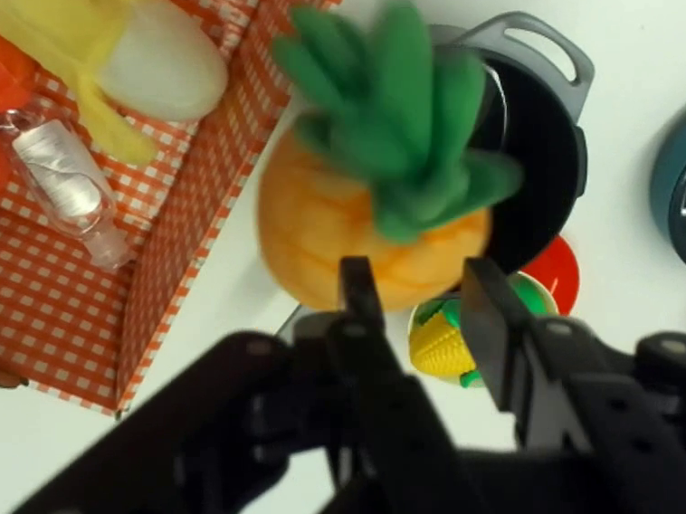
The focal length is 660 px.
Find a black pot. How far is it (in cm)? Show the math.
Pixel: (534, 101)
Opposite edges: (504, 15), (556, 234)
Apparent size = √((556 - 504)² + (234 - 15)²) = 225 px
Actual size ≈ 9.7 cm
Depth = focal length · actual size / apparent size = 660 · 9.7 / 225 = 28.5 cm
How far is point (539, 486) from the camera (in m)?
0.09
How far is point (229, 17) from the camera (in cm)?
32.9
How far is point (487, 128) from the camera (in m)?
0.31
